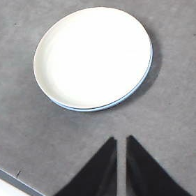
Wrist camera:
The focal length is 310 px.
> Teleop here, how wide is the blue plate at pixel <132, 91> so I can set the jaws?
Around 20.4 cm, I'd say.
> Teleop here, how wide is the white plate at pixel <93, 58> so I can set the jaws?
Around 20.3 cm, I'd say.
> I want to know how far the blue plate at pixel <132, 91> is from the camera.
I'd say 48.5 cm.
